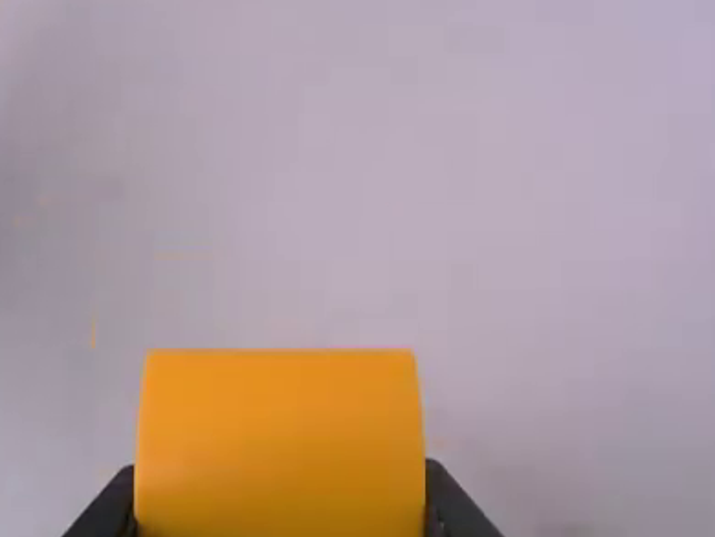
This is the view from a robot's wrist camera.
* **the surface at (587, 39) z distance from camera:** 9.9 in
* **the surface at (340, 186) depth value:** 10.7 in
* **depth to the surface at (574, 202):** 9.2 in
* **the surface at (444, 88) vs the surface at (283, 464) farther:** the surface at (444, 88)
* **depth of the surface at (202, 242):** 11.5 in
